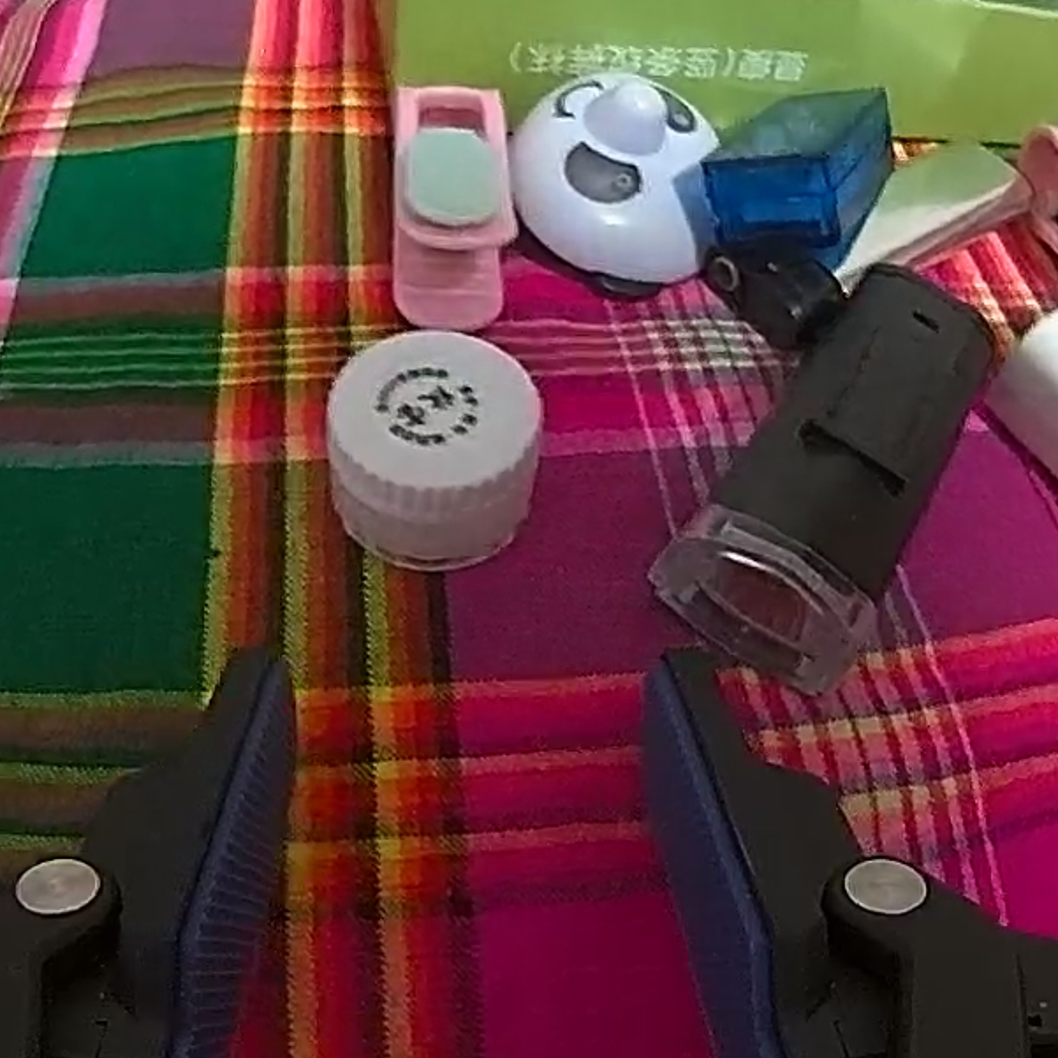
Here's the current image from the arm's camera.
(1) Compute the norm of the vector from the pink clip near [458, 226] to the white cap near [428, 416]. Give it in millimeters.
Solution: My estimate is 34mm.
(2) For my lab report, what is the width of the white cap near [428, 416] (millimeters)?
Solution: Around 26mm, I'd say.
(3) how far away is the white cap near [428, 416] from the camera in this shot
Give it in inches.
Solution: About 5.3in.
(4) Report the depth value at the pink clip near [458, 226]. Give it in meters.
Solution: Close to 0.155m.
